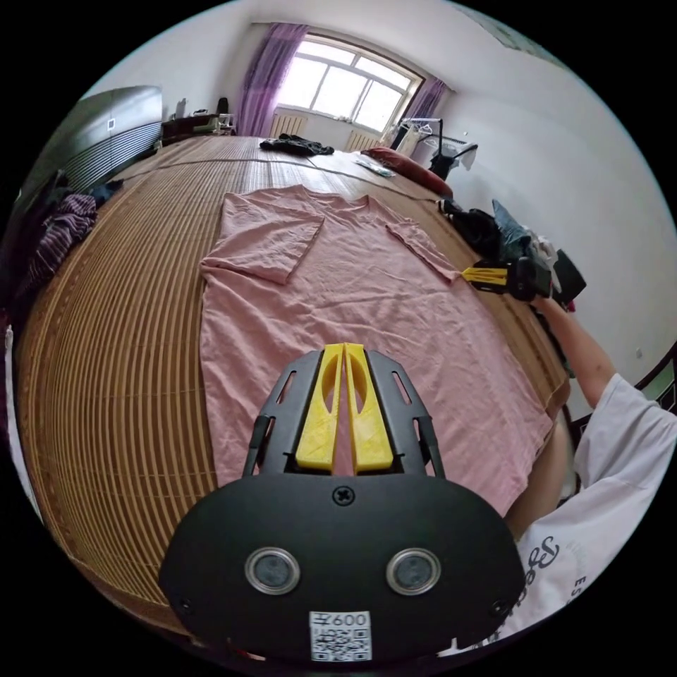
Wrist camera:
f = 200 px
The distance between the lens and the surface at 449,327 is 75.4 centimetres.
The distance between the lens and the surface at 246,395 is 38.0 centimetres.
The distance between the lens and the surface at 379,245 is 87.4 centimetres.
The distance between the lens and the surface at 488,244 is 132.7 centimetres.
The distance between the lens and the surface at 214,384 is 36.5 centimetres.
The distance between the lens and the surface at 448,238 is 130.2 centimetres.
